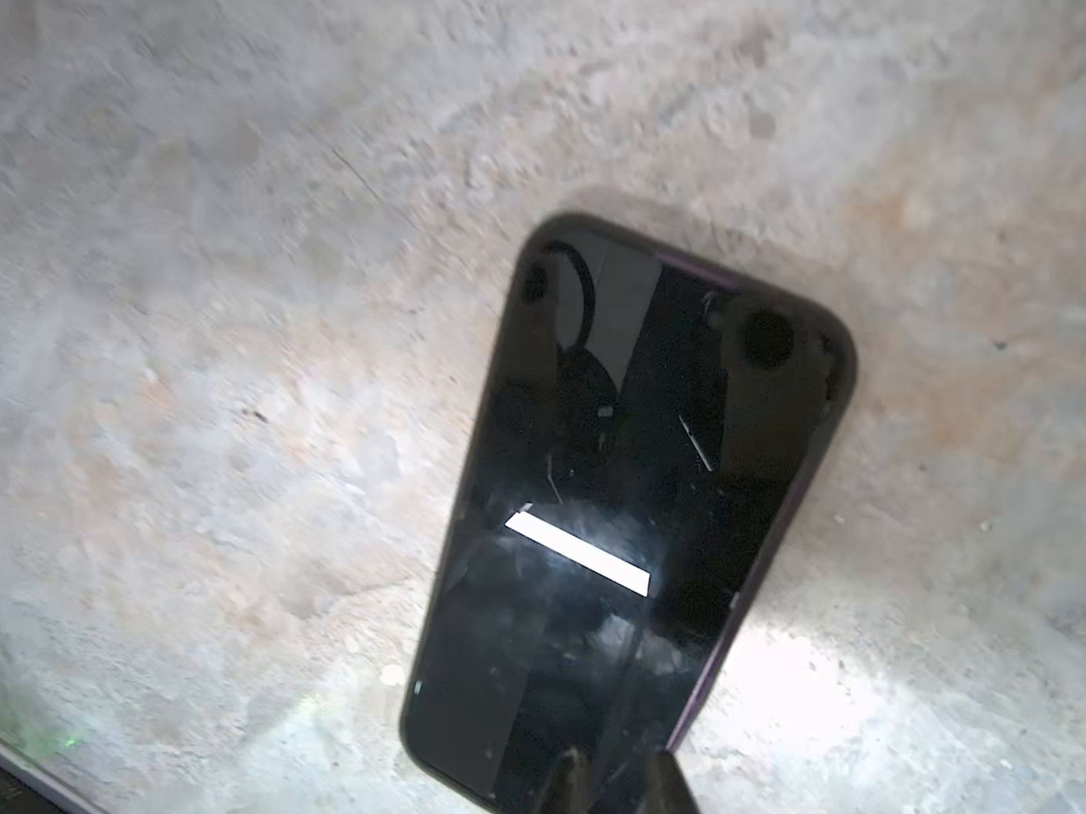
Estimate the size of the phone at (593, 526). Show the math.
Physical span ≈ 14.9 cm
Opposite edges: (471, 797), (712, 265)
Apparent span = sqrt((712 - 471)^2 + (797 - 265)^2) = 584 px
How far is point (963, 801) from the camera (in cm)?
12.5
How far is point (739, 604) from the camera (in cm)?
11.8
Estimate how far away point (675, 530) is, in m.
0.120
